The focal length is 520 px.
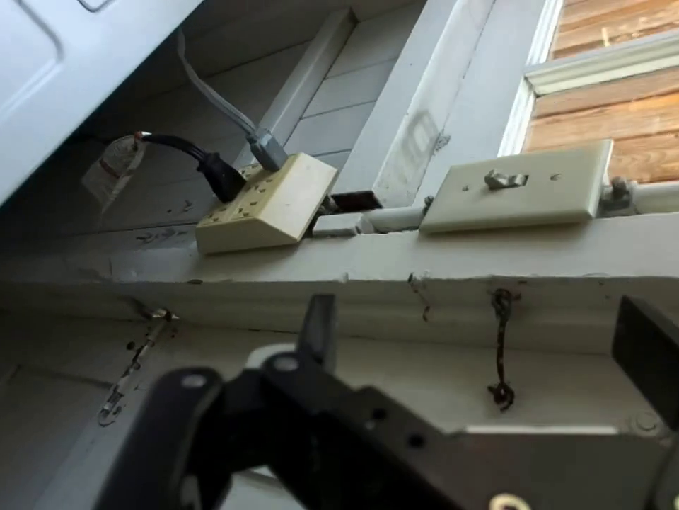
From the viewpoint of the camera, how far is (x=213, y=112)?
2.830 feet

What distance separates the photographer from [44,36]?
392 millimetres

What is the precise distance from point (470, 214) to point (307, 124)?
37.3 cm

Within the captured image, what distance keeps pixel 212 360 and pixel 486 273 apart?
0.283 metres

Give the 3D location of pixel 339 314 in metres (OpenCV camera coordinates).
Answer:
(0.000, 0.045, 0.388)

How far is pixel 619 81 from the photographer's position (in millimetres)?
432

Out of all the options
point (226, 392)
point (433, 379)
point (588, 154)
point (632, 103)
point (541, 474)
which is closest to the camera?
point (541, 474)

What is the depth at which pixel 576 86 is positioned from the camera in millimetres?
456

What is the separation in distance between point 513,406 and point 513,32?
396 mm

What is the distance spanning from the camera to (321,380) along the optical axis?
11.0cm

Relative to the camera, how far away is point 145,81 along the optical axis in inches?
43.82

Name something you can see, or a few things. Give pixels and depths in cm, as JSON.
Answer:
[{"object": "outlet", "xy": [267, 205], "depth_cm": 41.0}, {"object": "switch plate", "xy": [517, 188], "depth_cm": 31.2}, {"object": "hook", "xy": [501, 348], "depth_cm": 29.8}]

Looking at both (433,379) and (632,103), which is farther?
(632,103)

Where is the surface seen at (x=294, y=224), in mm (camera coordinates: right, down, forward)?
(-35, -24, 410)

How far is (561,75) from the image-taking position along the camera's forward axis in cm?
45.7

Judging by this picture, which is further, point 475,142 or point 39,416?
point 39,416

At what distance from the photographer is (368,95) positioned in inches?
23.93

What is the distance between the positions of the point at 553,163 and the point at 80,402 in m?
0.515
